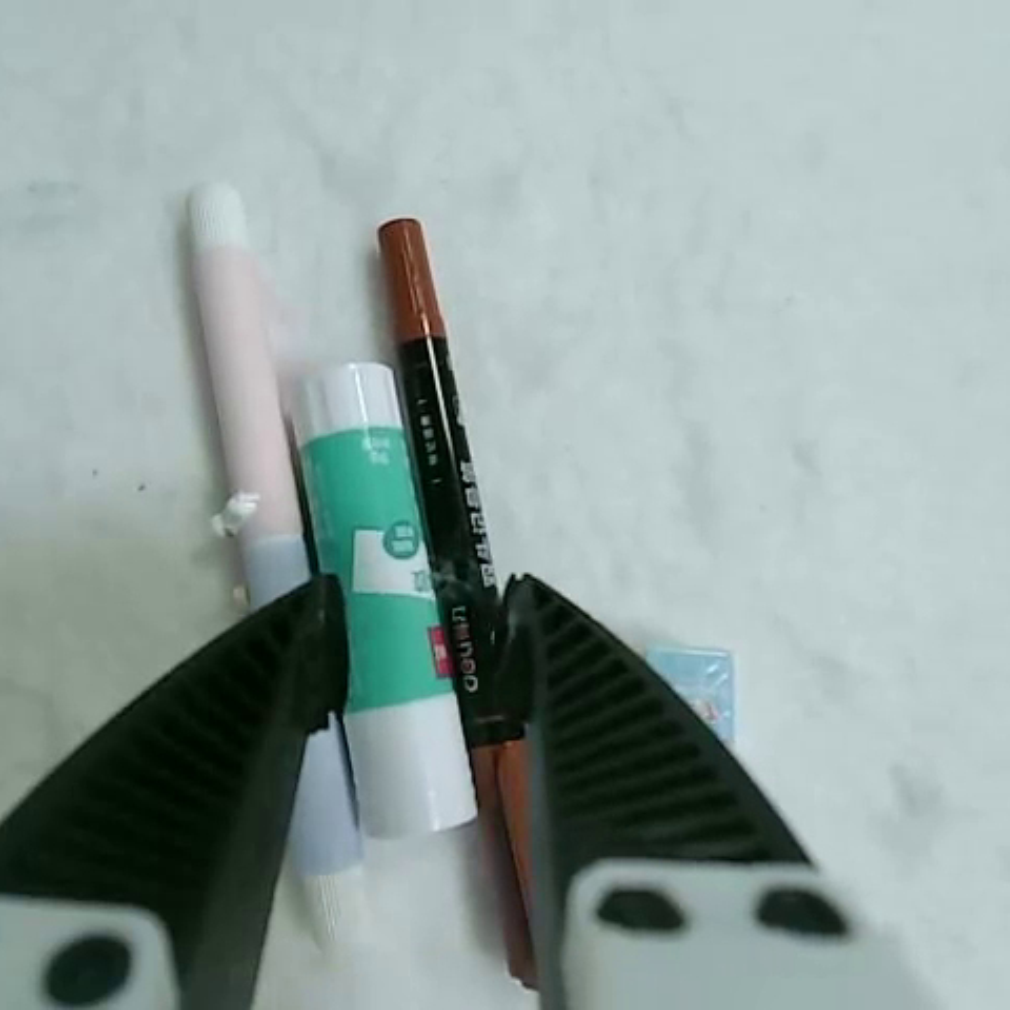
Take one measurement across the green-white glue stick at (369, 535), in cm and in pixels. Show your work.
Actual span ≈ 8.4 cm
Endpoints: (340, 366), (422, 832)
Span in the image = √((422 - 340)² + (832 - 366)²) = 473 px
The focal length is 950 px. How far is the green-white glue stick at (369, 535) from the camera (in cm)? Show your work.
Distance from the camera = focal length × actual span / span in the image = 950 × 8.4 / 473 = 16.9 cm
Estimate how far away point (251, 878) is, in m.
0.095
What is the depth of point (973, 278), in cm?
20.0
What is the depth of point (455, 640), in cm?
17.4
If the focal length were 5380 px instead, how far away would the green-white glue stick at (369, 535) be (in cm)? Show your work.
Distance from the camera = focal length × actual span / span in the image = 5380 × 8.4 / 473 = 95.5 cm
